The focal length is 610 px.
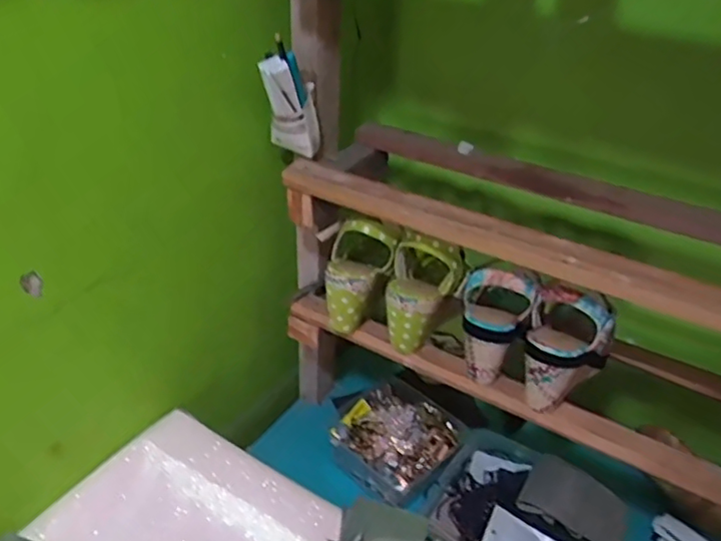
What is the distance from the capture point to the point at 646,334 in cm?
86.3

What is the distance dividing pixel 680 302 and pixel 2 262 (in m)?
0.60

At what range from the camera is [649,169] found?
81.8 cm

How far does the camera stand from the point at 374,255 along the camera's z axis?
0.88 metres

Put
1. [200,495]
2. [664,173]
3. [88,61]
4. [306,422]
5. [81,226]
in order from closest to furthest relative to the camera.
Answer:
1. [88,61]
2. [81,226]
3. [200,495]
4. [664,173]
5. [306,422]

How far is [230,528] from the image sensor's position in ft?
2.11

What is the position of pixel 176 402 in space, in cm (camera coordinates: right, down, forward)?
(-24.6, 17.6, 81.8)

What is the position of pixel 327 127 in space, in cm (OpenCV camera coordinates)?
(-4.1, -18.0, 77.4)

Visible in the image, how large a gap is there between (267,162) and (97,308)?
0.924ft

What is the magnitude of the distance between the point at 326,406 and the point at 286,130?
0.50m

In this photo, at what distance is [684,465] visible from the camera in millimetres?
631

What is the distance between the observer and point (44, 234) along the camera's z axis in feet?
1.91

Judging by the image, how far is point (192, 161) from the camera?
2.395 ft

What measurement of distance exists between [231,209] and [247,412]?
319 millimetres

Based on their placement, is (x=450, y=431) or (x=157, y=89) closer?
(x=157, y=89)

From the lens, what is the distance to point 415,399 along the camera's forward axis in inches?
37.23

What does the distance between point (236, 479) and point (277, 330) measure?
0.28m

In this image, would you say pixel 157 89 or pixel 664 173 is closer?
pixel 157 89

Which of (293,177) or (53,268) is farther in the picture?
(293,177)

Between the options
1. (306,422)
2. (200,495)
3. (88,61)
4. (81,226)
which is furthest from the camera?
(306,422)

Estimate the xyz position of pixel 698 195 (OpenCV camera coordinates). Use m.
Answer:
(0.468, -0.103, 0.848)

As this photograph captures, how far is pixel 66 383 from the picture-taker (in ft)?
2.13

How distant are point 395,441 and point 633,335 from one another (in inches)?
14.95
